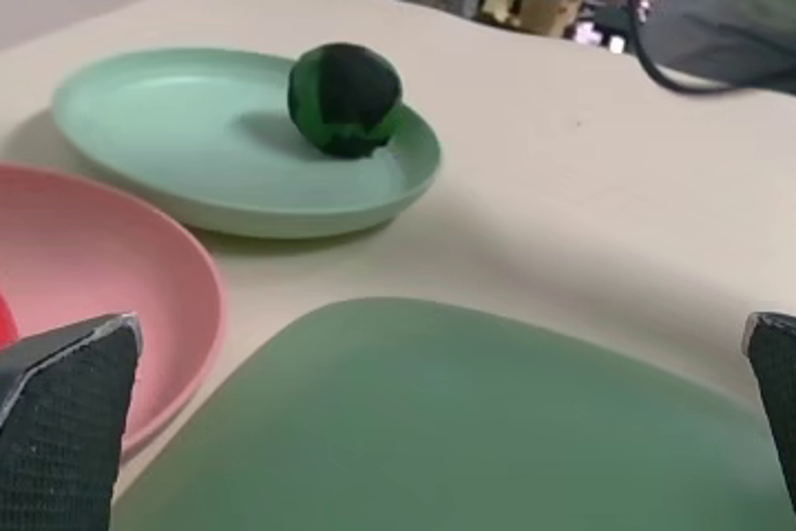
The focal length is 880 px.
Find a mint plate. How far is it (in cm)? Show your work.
Location: (189, 155)
Endpoints: (53, 119), (439, 170)
Span in the image = sqrt((439 - 53)**2 + (170 - 119)**2) = 389 px
Real span ~ 19.1 cm
Distance from the camera = focal length * real span / span in the image = 880 * 19.1 / 389 = 43.2 cm
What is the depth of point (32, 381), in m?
0.07
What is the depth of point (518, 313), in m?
0.37
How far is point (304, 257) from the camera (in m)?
0.38
